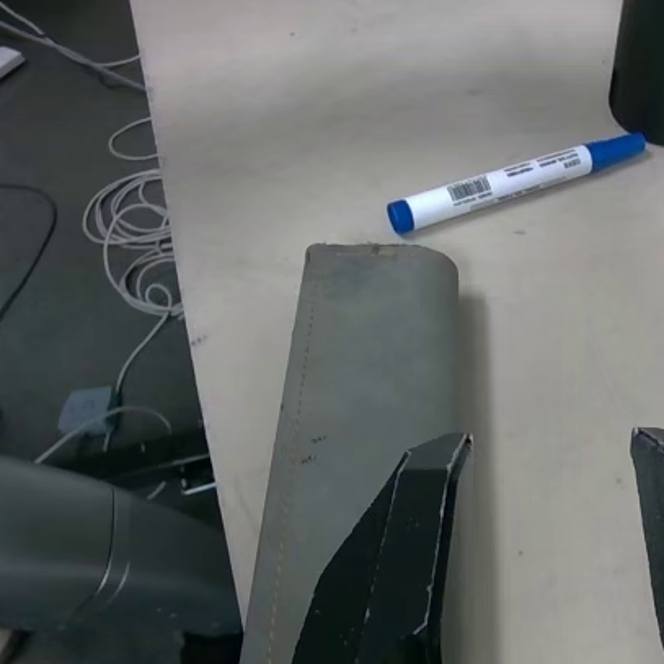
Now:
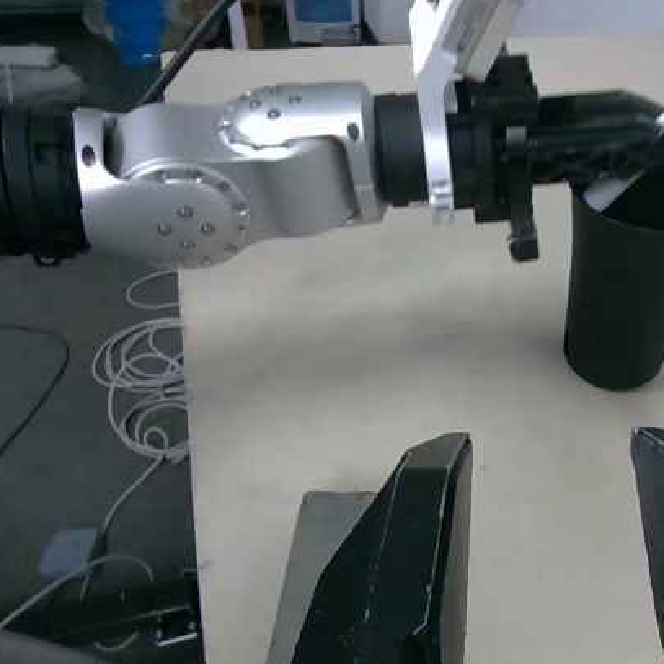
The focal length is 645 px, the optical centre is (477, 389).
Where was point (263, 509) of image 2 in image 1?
[261, 282]
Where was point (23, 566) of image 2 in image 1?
[43, 427]
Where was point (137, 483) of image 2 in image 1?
[146, 341]
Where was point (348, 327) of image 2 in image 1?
[347, 85]
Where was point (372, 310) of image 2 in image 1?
[375, 66]
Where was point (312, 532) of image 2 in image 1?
[320, 290]
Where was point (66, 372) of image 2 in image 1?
[56, 231]
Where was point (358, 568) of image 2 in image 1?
on the gripper
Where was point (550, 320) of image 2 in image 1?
[589, 71]
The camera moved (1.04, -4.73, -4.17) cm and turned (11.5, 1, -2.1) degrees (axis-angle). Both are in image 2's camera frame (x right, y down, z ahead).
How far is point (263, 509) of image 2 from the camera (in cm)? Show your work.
Match in image 1: (261, 282)
Lens distortion: small
Without the rotation = (261, 282) rotated by (-11.5, -1, 2.1) degrees = (253, 404)
Shift in y = 404 - 509 = -105 px
Pixels from centre = 404 - 389 = 15 px
Depth = (focal length * move down - pixels from centre * move ahead) / shift = (645 * (-4.73) - 15 * (-4.17)) / (-105) = (-3050.85 - (-62.55)) / (-105) = -2988.3 / (-105) = 28.5 cm
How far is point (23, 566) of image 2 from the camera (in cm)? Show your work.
Match in image 1: (43, 427)
Lens distortion: too large to triangulate
Depth by eye: about 92.2 cm
